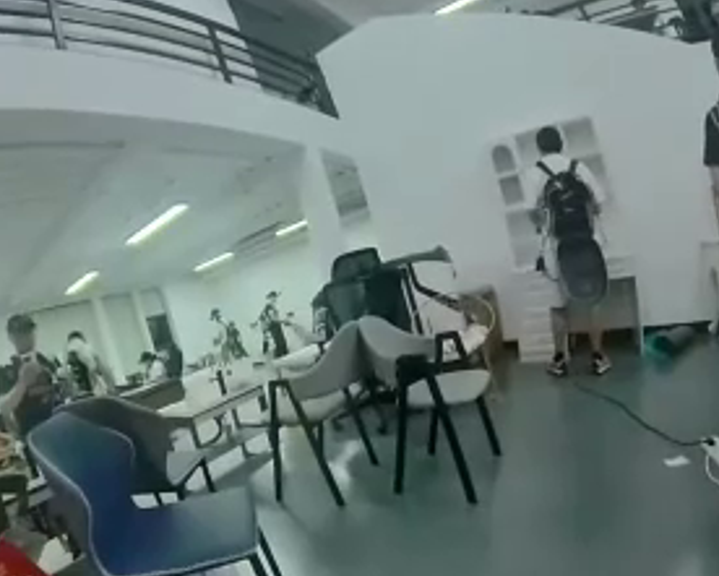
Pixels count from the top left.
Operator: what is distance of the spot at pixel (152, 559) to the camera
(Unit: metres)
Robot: Around 0.7 meters
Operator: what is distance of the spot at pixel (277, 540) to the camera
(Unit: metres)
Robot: Around 1.5 meters
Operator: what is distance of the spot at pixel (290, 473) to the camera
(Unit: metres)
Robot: Around 2.2 meters
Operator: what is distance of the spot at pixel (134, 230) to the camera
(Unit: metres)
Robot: Around 4.4 meters
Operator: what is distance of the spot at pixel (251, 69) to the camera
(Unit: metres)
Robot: Around 4.1 meters
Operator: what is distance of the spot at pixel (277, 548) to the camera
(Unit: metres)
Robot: Around 1.4 meters
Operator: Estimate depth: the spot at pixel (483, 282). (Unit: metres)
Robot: Around 4.3 meters
